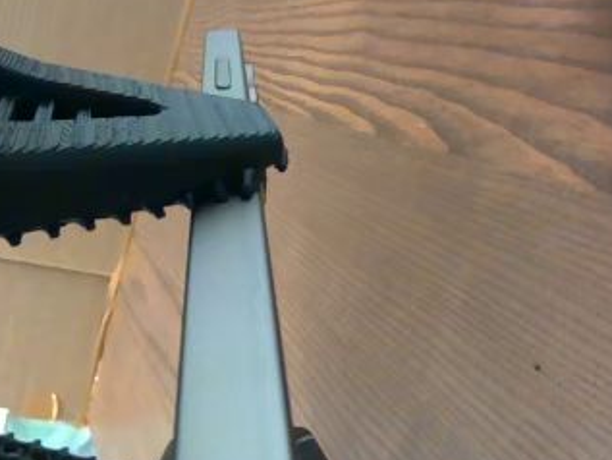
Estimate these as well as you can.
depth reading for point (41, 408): 0.78 m
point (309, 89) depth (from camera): 0.41 m
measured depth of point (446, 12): 0.31 m
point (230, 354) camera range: 0.08 m
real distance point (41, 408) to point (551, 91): 0.74 m
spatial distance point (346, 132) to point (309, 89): 0.06 m
